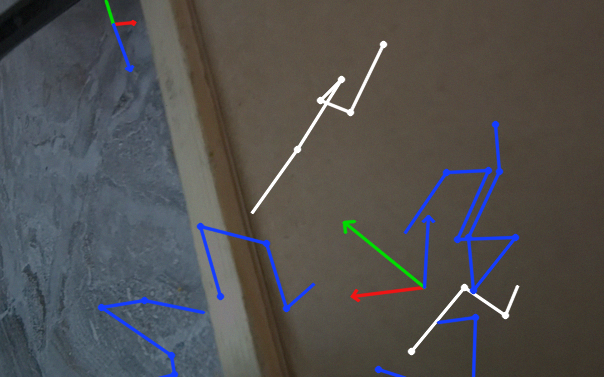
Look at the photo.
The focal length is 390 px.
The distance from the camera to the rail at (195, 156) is 12cm.
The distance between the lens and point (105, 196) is 17cm.
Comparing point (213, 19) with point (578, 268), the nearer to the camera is point (578, 268).
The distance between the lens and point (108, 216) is 17cm.
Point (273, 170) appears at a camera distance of 11cm.
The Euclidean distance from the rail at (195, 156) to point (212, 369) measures 7cm.
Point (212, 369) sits 13cm from the camera.
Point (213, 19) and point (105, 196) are 10cm apart.
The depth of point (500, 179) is 8cm.
